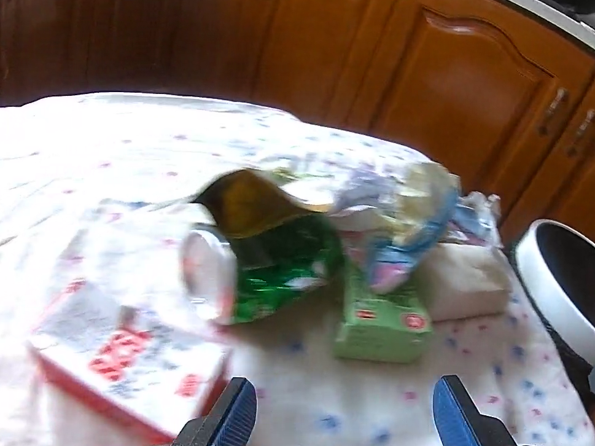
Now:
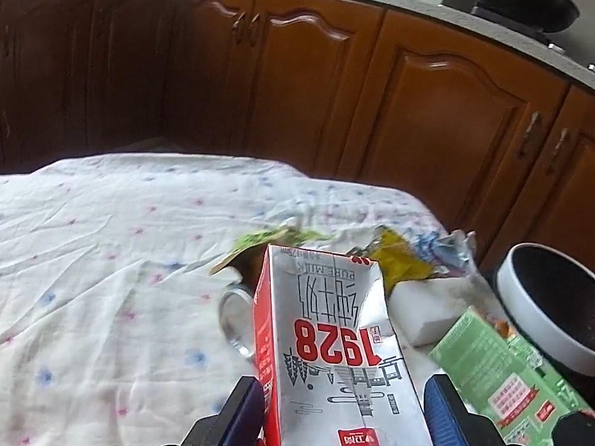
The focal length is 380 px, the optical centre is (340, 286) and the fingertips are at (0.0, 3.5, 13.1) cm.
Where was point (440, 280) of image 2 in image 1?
[456, 246]
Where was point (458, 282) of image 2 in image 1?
[476, 252]
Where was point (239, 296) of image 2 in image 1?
[204, 239]
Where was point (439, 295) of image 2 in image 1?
[456, 264]
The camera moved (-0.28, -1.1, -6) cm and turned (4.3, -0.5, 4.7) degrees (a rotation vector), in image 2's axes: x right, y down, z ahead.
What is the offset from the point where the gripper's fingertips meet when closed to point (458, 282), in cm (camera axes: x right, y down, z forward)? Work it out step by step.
Match in image 1: (476, 252)
Lens distortion: too large to triangulate
Estimated depth: about 33.3 cm
Right of the camera: about 10.7 cm
Down from the camera: about -0.4 cm
From the fingertips = (right, down, depth) - fingertips = (10.7, -0.4, 33.3) - (0.0, 3.5, 13.1) = (10.7, -3.9, 20.2) cm
Between the fingers? no
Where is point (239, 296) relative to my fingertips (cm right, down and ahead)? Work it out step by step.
Match in image 1: (204, 239)
Lens distortion: too large to triangulate
Estimated depth: about 24.3 cm
Right of the camera = (x - centre x) * depth / focal length = (239 - 340) * 24.3 / 380 = -6.5 cm
Down from the camera = (y - centre y) * depth / focal length = (296 - 286) * 24.3 / 380 = 0.6 cm
From the fingertips = (right, down, depth) - fingertips = (-6.5, 0.6, 24.3) - (0.0, 3.5, 13.1) = (-6.5, -2.9, 11.2) cm
Between the fingers? no
